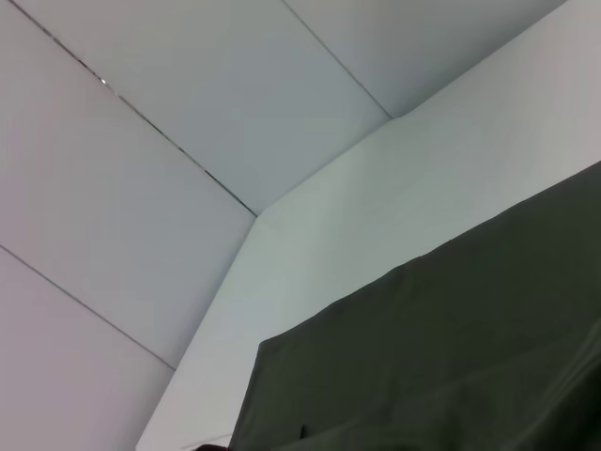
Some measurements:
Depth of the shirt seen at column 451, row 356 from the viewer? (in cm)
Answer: 48.2 centimeters
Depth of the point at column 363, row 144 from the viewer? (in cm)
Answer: 105.6 centimeters
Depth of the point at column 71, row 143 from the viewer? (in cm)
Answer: 104.7 centimeters
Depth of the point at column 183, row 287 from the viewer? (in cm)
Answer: 112.1 centimeters
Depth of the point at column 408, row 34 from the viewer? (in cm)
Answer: 91.2 centimeters
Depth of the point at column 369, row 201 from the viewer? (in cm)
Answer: 85.3 centimeters
